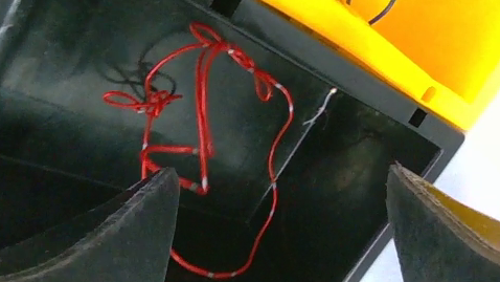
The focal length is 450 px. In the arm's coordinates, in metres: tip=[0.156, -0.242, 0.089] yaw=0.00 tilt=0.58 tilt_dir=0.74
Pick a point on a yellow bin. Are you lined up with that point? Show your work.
Yellow bin: pixel (442, 49)
Spot straight below the gripper: (205, 84)
Error right in the picture ≈ 0.097 m
Error up in the picture ≈ 0.018 m
Picture right, in the arm's axes = (cos(yaw), sin(yaw)) = (cos(0.00), sin(0.00)) = (1.000, 0.000)
Picture up, in the arm's axes = (-sin(yaw), cos(yaw)) = (0.000, 1.000)
Move = error right * picture right + error up * picture up = 0.097 * (1.000, 0.000) + 0.018 * (0.000, 1.000) = (0.097, 0.018) m
New position = tip + move = (0.156, -0.242) + (0.097, 0.018) = (0.253, -0.224) m
Length of the move = sqrt(0.097^2 + 0.018^2) = 0.099 m
Lined up (within 0.02 m)? 0.099 >= 0.02, so no
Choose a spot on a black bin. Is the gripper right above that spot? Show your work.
Black bin: pixel (5, 150)
Spot straight below the gripper: (205, 84)
Error right in the picture ≈ -0.088 m
Error up in the picture ≈ -0.013 m
Picture right, in the arm's axes = (cos(yaw), sin(yaw)) = (cos(0.00), sin(0.00)) = (1.000, 0.000)
Picture up, in the arm's axes = (-sin(yaw), cos(yaw)) = (0.000, 1.000)
Move = error right * picture right + error up * picture up = -0.088 * (1.000, 0.000) + (-0.013) * (0.000, 1.000) = (-0.088, -0.013) m
New position = tip + move = (0.156, -0.242) + (-0.088, -0.013) = (0.068, -0.255) m
Length of the move = sqrt((-0.088)^2 + (-0.013)^2) = 0.089 m
Lined up (within 0.02 m)? 0.089 >= 0.02, so no
